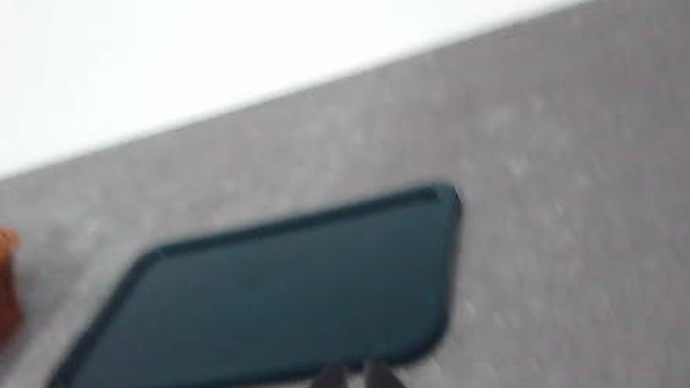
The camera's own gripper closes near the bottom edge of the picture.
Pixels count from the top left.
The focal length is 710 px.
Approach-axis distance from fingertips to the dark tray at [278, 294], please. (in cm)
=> 29.8 cm
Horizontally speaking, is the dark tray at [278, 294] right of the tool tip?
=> No
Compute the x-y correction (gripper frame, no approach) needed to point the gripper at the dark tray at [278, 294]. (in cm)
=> 4.7 cm left and 14.0 cm down
